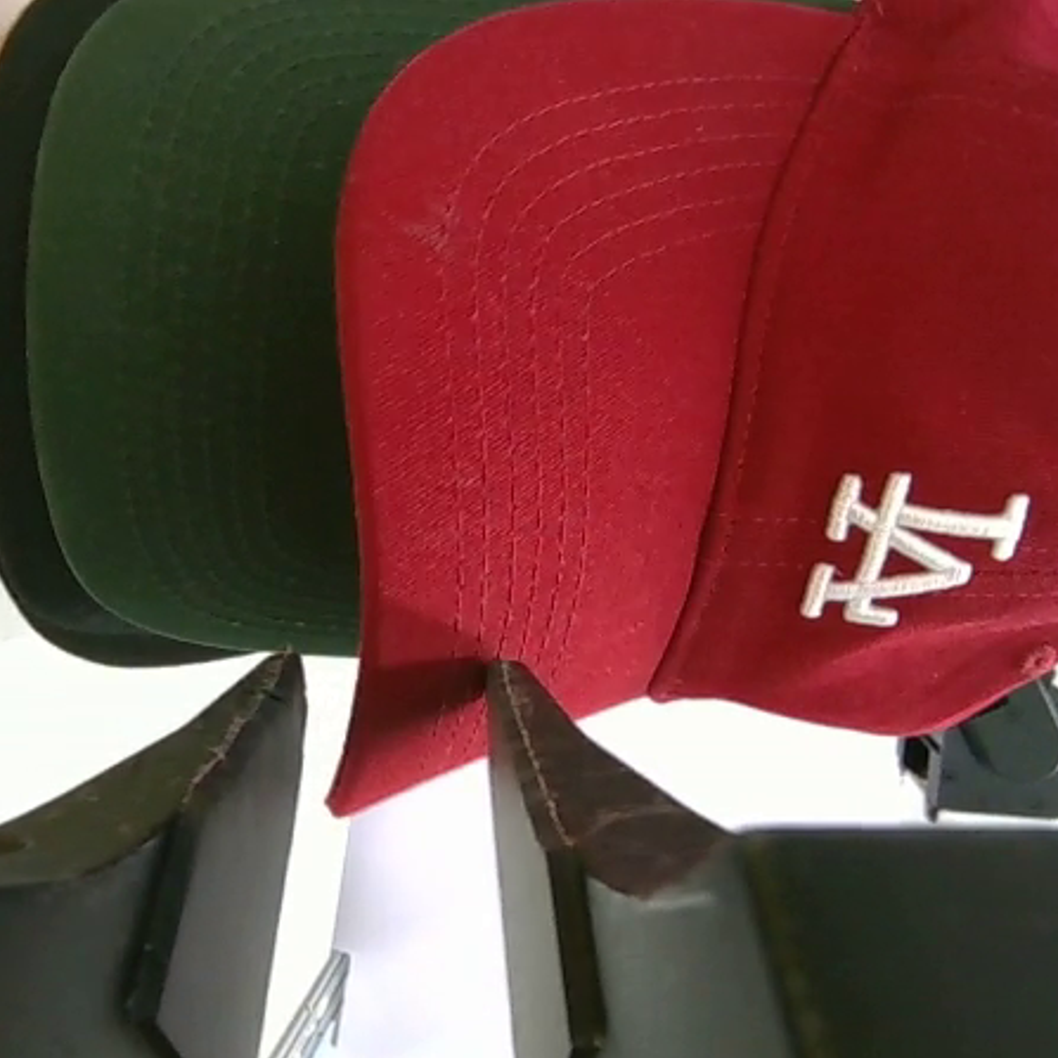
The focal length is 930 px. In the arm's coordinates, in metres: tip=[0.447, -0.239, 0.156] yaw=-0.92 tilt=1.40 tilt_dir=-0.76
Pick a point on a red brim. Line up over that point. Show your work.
Red brim: at (557, 192)
Where the gripper would land: (393, 679)
Gap right in the picture: about 0.035 m
Gap up in the picture: about 0.066 m
Picture right, in the arm's axes = (cos(yaw), sin(yaw)) = (cos(-0.92), sin(-0.92)) = (0.606, -0.796)
Picture up, in the arm's axes = (-sin(yaw), cos(yaw)) = (0.796, 0.606)
Move = gap right * picture right + gap up * picture up = 0.035 * (0.606, -0.796) + 0.066 * (0.796, 0.606) = (0.074, 0.012) m
Goal = tip + move = (0.447, -0.239) + (0.074, 0.012) = (0.521, -0.227) m
Distance to move = sqrt(0.074^2 + 0.012^2) = 0.075 m
Lined up before the move (within 0.02 m)? 0.075 >= 0.02, so no
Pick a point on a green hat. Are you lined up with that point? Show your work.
Green hat: at (204, 114)
Where the gripper would land: (393, 679)
Gap right in the picture: about 0.064 m (measured parallel to the ground, though from here the point appears left of the landing spot)
Gap up in the picture: about 0.066 m
Picture right, in the arm's axes = (cos(yaw), sin(yaw)) = (cos(-0.92), sin(-0.92)) = (0.606, -0.796)
Picture up, in the arm's axes = (-sin(yaw), cos(yaw)) = (0.796, 0.606)
Move = gap right * picture right + gap up * picture up = 0.064 * (0.606, -0.796) + 0.066 * (0.796, 0.606) = (0.091, -0.011) m
Goal = tip + move = (0.447, -0.239) + (0.091, -0.011) = (0.538, -0.250) m
Distance to move = sqrt(0.091^2 + (-0.011)^2) = 0.092 m
Lined up (within 0.02 m)? 0.092 >= 0.02, so no
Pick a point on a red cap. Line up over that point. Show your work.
Red cap: at (772, 327)
Where the gripper would land: (393, 679)
Gap right in the picture: about 0.047 m
Gap up in the picture: about 0.042 m
Picture right, in the arm's axes = (cos(yaw), sin(yaw)) = (cos(-0.92), sin(-0.92)) = (0.606, -0.796)
Picture up, in the arm's axes = (-sin(yaw), cos(yaw)) = (0.796, 0.606)
Move = gap right * picture right + gap up * picture up = 0.047 * (0.606, -0.796) + 0.042 * (0.796, 0.606) = (0.062, -0.012) m
Goal = tip + move = (0.447, -0.239) + (0.062, -0.012) = (0.509, -0.251) m
Distance to move = sqrt(0.062^2 + (-0.012)^2) = 0.063 m
Lined up before the move (within 0.02 m)? 0.063 >= 0.02, so no
